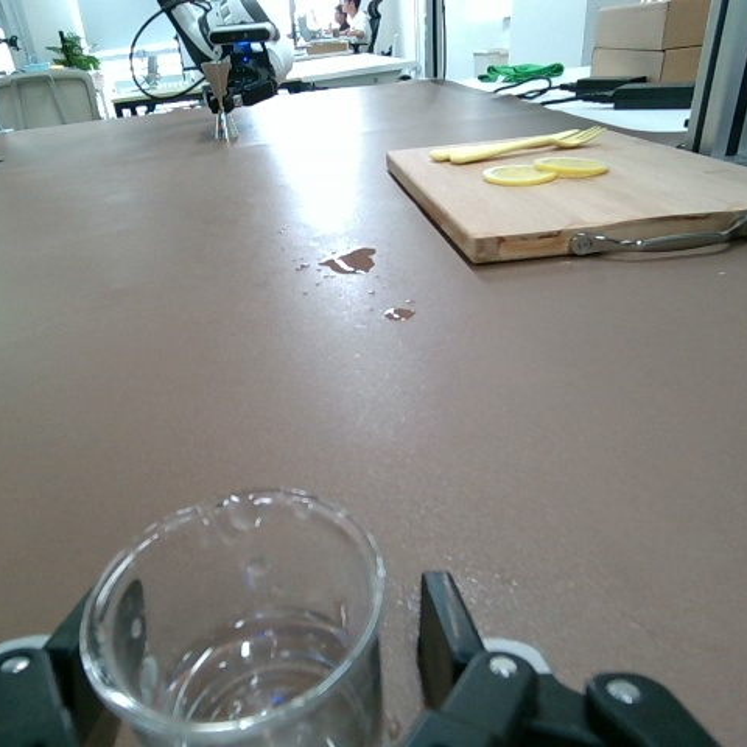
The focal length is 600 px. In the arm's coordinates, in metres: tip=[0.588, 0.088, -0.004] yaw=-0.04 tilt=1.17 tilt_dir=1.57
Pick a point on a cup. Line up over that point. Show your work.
Cup: pixel (231, 623)
Where the gripper would land: (281, 602)
Error right in the image ≈ -0.006 m
Error up in the image ≈ -0.024 m
Image right, in the arm's axes = (cos(yaw), sin(yaw)) = (cos(-0.04), sin(-0.04)) = (0.999, -0.040)
Image up, in the arm's axes = (-sin(yaw), cos(yaw)) = (0.040, 0.999)
Move = error right × image right + error up × image up = -0.006 × (0.999, -0.040) + (-0.024) × (0.040, 0.999) = (-0.007, -0.024) m
Target = tip + move = (0.588, 0.088) + (-0.007, -0.024) = (0.581, 0.064) m
Distance to move = √((-0.007)² + (-0.024)²) = 0.025 m
Already lined up (within 0.02 m)? 0.025 ≥ 0.02, so no
